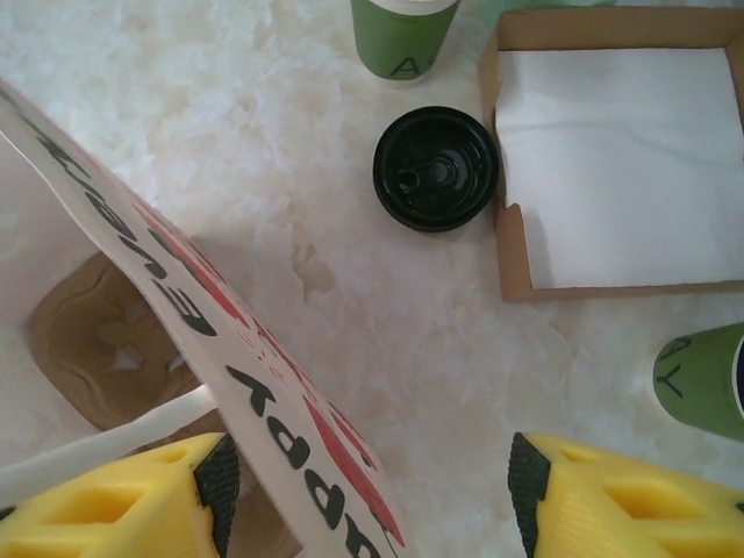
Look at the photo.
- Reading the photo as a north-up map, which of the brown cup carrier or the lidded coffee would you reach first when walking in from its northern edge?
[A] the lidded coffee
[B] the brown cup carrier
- A
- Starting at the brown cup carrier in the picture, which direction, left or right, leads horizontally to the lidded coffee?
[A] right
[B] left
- A
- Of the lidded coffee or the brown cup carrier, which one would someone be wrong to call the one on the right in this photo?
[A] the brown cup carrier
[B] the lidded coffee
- A
